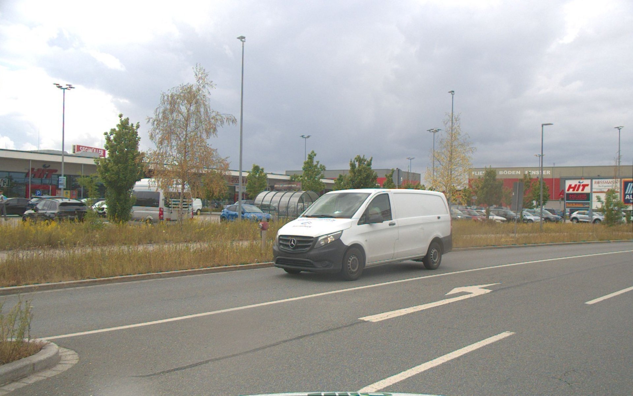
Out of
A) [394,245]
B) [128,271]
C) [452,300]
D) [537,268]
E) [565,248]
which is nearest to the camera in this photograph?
[452,300]

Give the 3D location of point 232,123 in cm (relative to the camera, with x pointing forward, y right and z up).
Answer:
(2097, -352, 267)

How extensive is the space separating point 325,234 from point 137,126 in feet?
54.5

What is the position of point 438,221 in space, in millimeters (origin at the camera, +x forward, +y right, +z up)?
(13199, 2898, -643)

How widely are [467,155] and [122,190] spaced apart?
19.9m

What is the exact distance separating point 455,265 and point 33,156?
5838 cm

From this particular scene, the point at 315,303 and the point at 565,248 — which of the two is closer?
the point at 315,303

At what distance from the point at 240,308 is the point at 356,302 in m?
1.77

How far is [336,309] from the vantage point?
7.46 metres

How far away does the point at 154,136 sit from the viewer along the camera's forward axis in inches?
774

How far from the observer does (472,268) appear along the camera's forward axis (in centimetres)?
1308

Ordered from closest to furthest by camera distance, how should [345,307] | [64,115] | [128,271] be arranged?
[345,307]
[128,271]
[64,115]

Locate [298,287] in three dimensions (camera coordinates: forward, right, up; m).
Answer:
(9.75, -0.43, -1.62)

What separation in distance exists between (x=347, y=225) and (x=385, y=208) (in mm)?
1719

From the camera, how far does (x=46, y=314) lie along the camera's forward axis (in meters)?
6.96

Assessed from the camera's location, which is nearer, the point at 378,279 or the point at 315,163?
the point at 378,279

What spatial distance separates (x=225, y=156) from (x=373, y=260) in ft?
37.0

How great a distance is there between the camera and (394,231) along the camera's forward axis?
11835 mm

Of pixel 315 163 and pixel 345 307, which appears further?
pixel 315 163

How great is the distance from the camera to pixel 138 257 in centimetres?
1205

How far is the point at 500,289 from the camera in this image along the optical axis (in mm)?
9592

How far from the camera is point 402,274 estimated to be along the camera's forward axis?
467 inches

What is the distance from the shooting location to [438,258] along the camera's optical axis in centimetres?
1336
